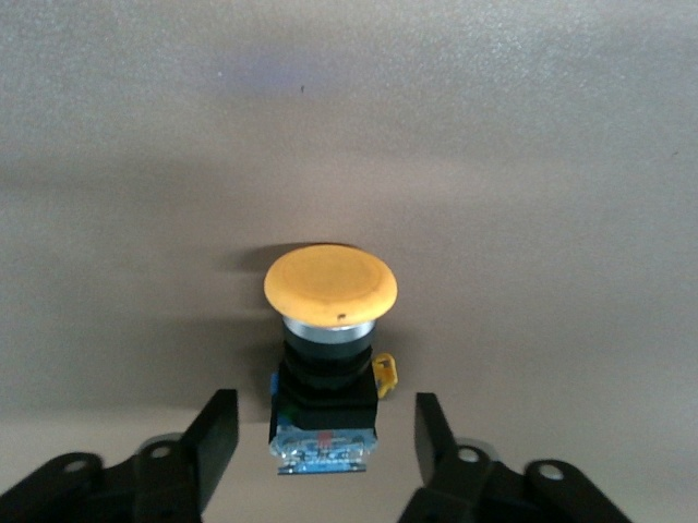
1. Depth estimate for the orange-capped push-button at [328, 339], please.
Estimated at 12.2 cm.
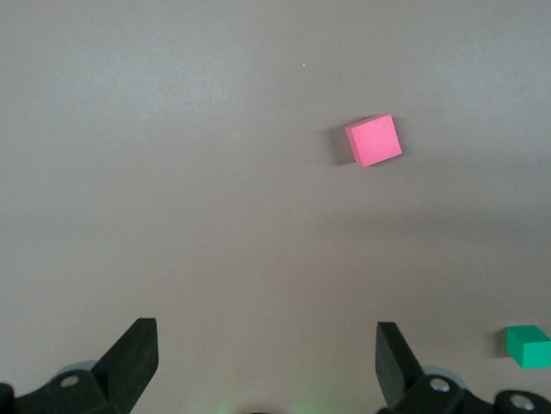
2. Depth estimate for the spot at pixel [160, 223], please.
Estimated at 64.0 cm.
